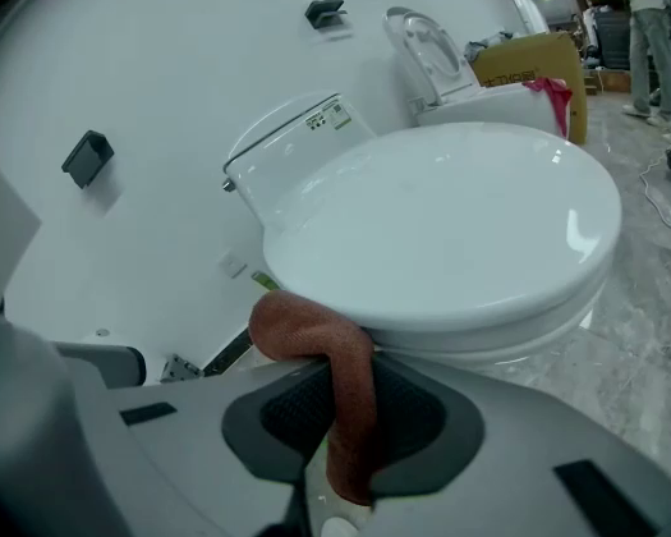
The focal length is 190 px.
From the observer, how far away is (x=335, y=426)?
0.313ft

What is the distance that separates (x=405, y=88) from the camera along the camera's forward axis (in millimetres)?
750

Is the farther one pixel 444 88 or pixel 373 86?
pixel 373 86

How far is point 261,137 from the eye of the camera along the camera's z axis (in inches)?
16.15

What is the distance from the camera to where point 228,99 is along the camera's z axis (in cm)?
54.1

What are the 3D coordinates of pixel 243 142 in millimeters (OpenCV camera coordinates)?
(-233, -302, 403)

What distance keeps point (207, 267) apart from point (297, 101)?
0.69 meters

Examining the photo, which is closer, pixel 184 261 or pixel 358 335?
pixel 358 335

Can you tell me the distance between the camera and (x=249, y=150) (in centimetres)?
41.1

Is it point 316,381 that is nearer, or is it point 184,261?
point 316,381

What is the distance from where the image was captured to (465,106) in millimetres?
491

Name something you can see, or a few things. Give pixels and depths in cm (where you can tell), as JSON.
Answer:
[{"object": "reddish cloth", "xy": [306, 322], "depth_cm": 10.4}, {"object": "toilet", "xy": [439, 226]}]

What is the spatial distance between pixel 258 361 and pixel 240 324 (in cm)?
19.0

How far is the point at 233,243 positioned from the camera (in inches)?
29.41

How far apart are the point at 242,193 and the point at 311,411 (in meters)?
0.49

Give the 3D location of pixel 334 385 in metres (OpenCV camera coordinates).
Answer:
(-0.002, 0.062, 0.094)

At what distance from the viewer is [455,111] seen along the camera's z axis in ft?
1.78

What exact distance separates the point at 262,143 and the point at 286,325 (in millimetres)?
482
